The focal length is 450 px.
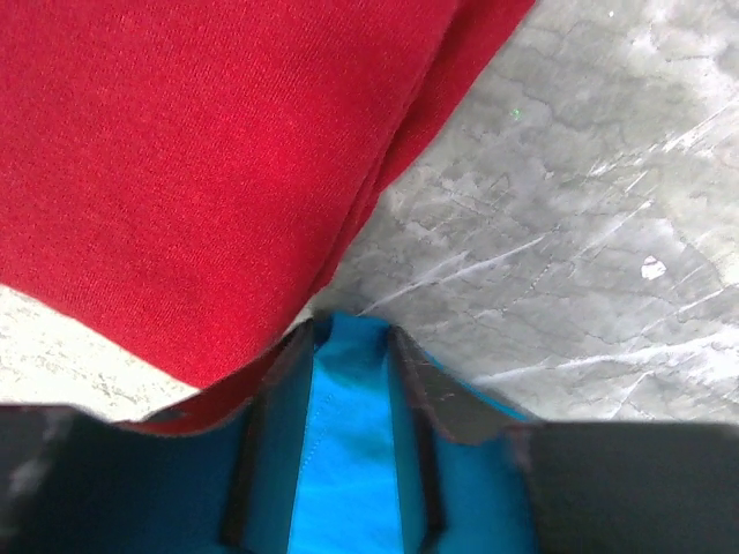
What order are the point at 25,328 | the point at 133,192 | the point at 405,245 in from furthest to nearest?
the point at 25,328
the point at 405,245
the point at 133,192

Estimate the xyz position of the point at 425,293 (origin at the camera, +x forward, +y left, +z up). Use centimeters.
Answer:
(14.4, -1.8, -0.4)

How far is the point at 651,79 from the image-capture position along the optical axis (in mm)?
108

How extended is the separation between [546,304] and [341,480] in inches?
4.33

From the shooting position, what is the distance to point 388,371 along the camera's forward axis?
0.145 metres

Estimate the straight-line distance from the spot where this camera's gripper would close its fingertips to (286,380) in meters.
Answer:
0.044

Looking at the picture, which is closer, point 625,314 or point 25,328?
point 625,314

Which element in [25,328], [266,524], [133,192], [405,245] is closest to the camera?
[266,524]

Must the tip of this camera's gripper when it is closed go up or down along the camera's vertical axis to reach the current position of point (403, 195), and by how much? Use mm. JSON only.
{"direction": "up", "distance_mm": 42}

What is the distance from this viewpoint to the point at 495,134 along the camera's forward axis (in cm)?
11.8

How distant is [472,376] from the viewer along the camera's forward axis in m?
0.157

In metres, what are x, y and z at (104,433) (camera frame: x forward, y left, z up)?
(0.040, 0.024, -0.014)

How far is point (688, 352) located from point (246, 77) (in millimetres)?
152

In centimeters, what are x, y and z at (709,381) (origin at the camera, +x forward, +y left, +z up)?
(14.7, -11.2, -3.3)

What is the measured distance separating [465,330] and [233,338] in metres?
0.073

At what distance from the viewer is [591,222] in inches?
4.96

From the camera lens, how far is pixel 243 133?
0.339 feet

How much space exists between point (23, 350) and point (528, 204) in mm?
196

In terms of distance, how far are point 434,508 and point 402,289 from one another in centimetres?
8.8

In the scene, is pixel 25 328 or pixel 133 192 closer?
pixel 133 192

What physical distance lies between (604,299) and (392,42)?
0.325 ft

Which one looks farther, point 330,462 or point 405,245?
point 330,462

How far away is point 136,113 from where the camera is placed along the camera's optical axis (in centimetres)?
10.4

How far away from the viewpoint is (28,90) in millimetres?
103

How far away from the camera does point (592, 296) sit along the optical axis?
13.7 cm

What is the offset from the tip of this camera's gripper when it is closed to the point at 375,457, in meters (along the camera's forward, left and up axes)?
(0.027, -0.009, -0.052)

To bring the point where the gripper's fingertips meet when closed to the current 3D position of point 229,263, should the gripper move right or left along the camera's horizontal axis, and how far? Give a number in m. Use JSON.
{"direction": "left", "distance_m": 0.031}
